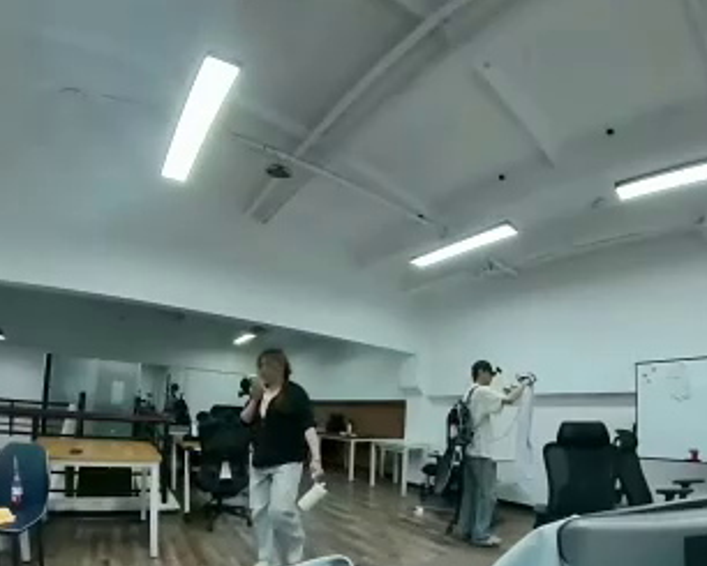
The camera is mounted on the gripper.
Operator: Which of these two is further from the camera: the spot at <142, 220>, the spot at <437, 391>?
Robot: The spot at <437, 391>
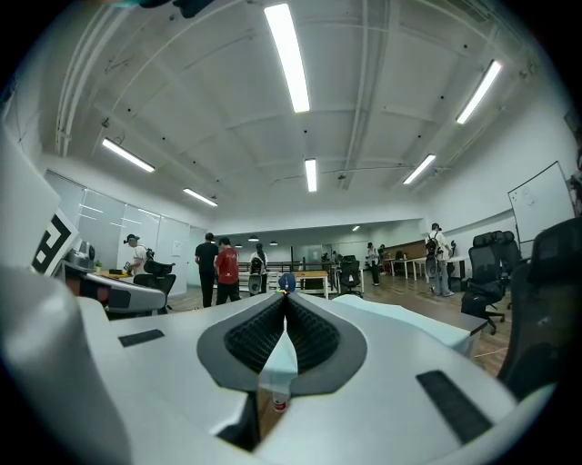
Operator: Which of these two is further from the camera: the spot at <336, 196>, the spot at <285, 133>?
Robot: The spot at <336, 196>
